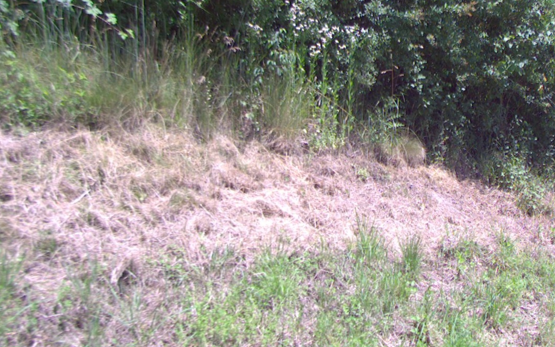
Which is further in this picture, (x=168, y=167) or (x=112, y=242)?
(x=168, y=167)

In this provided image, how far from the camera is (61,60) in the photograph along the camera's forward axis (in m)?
3.68

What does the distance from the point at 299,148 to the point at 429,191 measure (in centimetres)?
134

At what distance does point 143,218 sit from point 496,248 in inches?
115

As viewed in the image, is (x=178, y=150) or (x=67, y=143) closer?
(x=67, y=143)

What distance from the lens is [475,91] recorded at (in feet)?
22.1

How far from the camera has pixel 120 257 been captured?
2645 mm

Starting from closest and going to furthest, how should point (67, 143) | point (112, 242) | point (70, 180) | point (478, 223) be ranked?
1. point (112, 242)
2. point (70, 180)
3. point (67, 143)
4. point (478, 223)

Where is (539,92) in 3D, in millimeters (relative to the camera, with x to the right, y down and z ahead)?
(3735, -1126, 7093)

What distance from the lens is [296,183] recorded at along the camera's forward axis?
4.15m

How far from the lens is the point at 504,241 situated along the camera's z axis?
4.31m

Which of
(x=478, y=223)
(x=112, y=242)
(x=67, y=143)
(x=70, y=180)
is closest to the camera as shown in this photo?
(x=112, y=242)

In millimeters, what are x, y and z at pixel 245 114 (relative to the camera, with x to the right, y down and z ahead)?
(-258, -493, 4669)

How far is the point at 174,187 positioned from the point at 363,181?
6.33 ft

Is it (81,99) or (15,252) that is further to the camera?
(81,99)

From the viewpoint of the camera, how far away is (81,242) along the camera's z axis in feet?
9.00

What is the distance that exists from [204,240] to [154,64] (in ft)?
6.15

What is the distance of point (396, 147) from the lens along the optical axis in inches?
214

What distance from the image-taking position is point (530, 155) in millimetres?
7407

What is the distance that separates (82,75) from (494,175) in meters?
4.61

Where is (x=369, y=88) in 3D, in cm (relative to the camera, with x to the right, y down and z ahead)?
(111, -98, 624)

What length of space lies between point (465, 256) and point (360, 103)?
2355 millimetres

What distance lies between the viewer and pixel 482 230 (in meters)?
4.70
